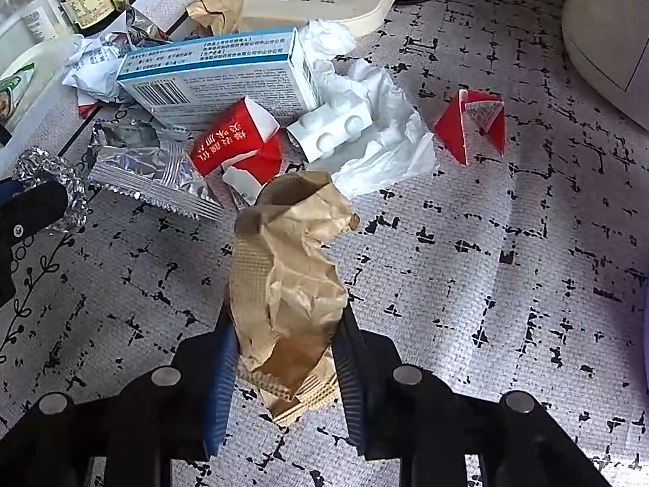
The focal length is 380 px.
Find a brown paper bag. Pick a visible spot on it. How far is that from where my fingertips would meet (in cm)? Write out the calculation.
Where the fingertips would meet: pixel (285, 312), depth ≈ 12.9 cm
Brown paper bag: pixel (288, 292), depth ≈ 10.7 cm
Forward = object depth − fingertip depth = 10.7 − 12.9 = -2.2 cm
Right of the fingertips ≈ 0.1 cm
Down from the fingertips ≈ -1.2 cm
Straight-line distance = √(forward² + right² + down²) = √((-2.2)² + 0.1² + (-1.2)²) = 2.5 cm
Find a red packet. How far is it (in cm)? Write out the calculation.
Position in the image: (243, 129)
Edges: (215, 123), (247, 156)
Size in the image = √((247 − 215)² + (156 − 123)²) = 46 px
Actual size ≈ 2.6 cm
Distance from the camera = focal length × actual size / size in the image = 380 × 2.6 / 46 = 21.5 cm
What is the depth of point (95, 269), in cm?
20.1
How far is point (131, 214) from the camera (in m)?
0.218
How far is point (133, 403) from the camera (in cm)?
6.6
